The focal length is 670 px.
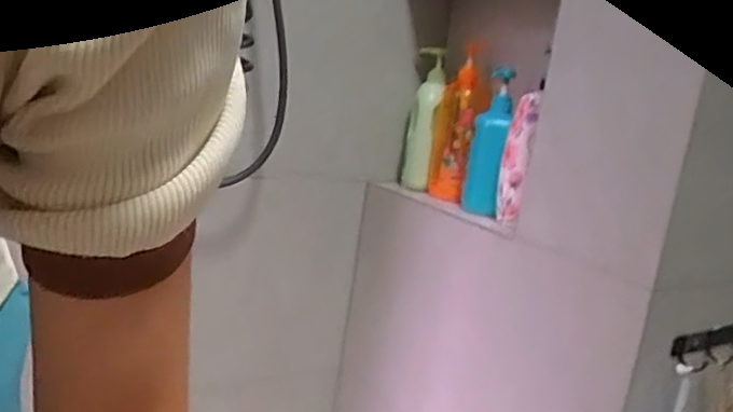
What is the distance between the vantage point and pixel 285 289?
51.91 inches

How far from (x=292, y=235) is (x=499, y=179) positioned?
1.592 ft

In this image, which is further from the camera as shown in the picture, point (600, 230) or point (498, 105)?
point (498, 105)

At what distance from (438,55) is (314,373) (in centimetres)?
64.1

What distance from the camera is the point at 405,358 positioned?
1.16m

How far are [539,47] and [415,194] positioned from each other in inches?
13.36

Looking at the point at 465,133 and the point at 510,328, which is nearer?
the point at 510,328

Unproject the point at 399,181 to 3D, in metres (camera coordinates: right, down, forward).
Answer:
(0.060, -0.044, 1.226)

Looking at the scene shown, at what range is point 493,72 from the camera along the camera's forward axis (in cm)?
108.3

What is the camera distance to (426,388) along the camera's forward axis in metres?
1.12

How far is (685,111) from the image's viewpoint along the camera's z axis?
0.72 metres

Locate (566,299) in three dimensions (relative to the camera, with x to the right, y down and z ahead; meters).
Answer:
(0.272, 0.127, 0.911)

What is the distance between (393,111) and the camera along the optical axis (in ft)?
4.07

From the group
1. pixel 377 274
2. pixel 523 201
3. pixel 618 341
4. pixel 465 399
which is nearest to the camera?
pixel 618 341

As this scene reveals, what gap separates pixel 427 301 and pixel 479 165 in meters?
0.25

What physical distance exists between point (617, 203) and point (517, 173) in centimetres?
18.1

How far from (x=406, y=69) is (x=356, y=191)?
0.25 metres

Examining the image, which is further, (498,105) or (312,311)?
(312,311)

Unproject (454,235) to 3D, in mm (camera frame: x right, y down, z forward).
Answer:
(147, 49, 1117)

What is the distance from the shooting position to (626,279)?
80.5 centimetres

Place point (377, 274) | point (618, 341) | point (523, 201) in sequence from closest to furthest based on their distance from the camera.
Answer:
point (618, 341), point (523, 201), point (377, 274)

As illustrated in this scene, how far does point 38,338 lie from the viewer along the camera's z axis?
28.5 cm

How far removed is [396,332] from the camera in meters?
1.19
